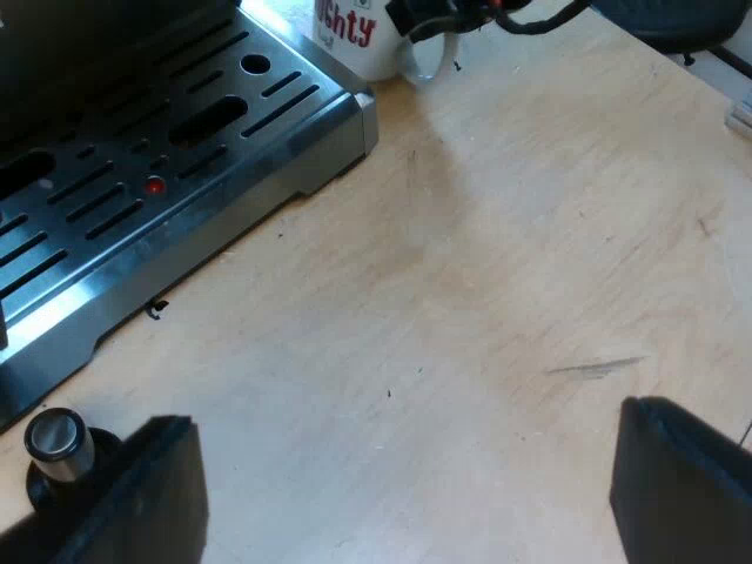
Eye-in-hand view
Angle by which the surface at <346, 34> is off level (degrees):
83
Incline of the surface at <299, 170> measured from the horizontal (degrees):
78
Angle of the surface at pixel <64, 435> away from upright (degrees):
87
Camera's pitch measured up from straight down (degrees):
34
